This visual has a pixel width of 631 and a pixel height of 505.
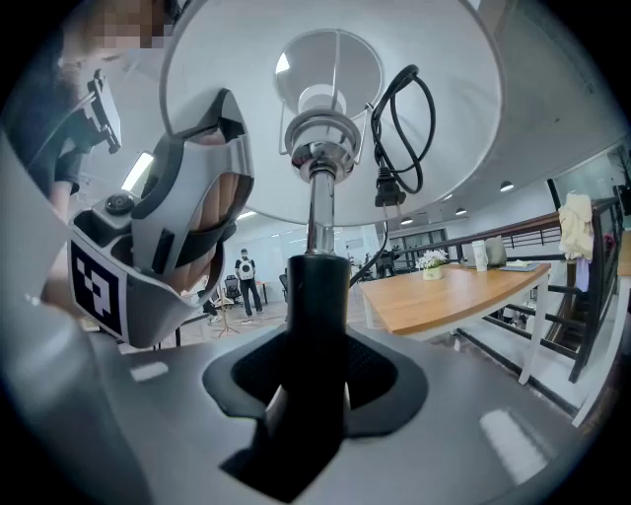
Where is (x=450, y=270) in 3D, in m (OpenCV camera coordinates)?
(1.040, 0.146, 0.927)

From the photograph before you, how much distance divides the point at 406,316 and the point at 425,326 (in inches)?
3.40

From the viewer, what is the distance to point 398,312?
50.6 centimetres

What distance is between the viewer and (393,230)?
4.467 m

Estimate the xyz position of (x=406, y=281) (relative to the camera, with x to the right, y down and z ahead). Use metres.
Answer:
(0.655, 0.215, 0.976)

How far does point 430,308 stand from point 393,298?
23.3 centimetres

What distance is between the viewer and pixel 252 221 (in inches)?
191.89

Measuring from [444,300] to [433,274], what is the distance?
1.328ft

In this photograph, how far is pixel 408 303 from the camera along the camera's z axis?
56.6 centimetres

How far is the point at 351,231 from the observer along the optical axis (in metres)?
4.636

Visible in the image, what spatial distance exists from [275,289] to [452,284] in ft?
15.379

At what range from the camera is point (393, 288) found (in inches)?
34.40

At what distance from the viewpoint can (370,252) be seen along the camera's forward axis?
14.706 ft

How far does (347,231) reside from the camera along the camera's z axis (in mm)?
4647

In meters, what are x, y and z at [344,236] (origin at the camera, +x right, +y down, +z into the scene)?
(0.895, -0.499, 4.649)

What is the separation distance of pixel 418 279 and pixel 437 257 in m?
0.222

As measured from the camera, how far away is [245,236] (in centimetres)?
481.0
